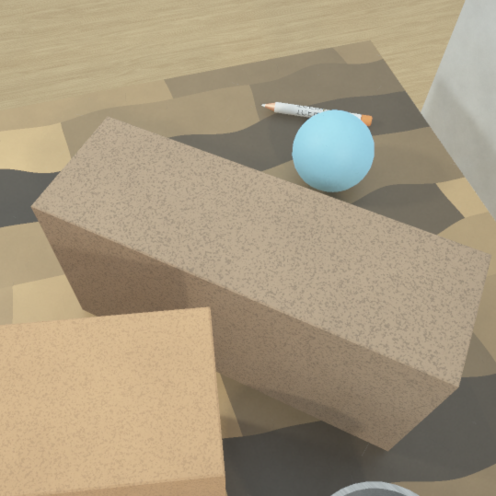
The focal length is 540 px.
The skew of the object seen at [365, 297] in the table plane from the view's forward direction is 68 deg.
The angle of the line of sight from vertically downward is 33 deg.
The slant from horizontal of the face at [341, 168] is 67 deg.
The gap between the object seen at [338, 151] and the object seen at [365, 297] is 90 mm.
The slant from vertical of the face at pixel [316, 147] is 41 deg.
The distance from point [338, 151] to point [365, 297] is 179 mm.
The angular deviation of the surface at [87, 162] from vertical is 90 deg.
